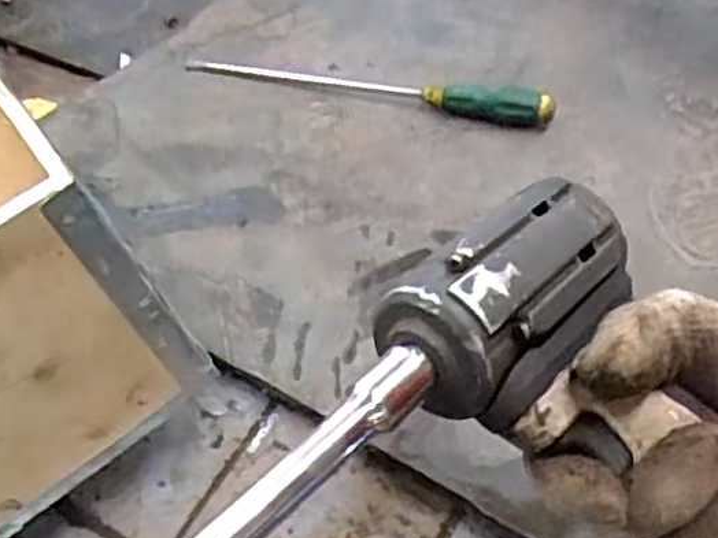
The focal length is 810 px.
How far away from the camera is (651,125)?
0.751m

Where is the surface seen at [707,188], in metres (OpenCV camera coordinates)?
(0.303, -0.071, 0.692)

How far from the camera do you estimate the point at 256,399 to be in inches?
24.09

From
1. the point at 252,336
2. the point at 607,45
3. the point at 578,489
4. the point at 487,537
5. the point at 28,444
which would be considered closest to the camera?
the point at 578,489

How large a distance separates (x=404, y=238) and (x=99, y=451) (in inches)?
11.58

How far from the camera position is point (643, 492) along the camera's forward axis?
0.992 ft

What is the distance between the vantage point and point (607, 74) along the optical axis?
791 millimetres

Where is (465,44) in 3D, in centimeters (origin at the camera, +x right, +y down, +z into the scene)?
(11.4, -24.0, 84.4)

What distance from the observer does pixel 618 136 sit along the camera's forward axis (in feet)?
2.448

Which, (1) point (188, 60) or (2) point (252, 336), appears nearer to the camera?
(2) point (252, 336)

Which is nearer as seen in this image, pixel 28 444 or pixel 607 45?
pixel 28 444

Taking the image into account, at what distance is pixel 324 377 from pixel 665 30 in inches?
21.10

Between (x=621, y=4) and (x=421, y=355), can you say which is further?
(x=621, y=4)

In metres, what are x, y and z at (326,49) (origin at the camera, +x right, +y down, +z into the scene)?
(-0.034, -0.236, 0.854)

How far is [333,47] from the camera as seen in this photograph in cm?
85.5

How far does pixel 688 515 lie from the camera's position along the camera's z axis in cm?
29.7

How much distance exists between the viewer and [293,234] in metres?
0.690

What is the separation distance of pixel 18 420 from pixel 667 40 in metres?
0.703

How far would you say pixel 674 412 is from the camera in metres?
0.318

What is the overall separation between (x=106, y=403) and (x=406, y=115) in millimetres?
423

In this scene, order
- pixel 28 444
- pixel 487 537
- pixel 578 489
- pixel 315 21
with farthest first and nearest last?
pixel 315 21 > pixel 487 537 > pixel 28 444 > pixel 578 489

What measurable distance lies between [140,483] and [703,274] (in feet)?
1.500

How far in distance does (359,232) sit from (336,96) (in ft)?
0.604
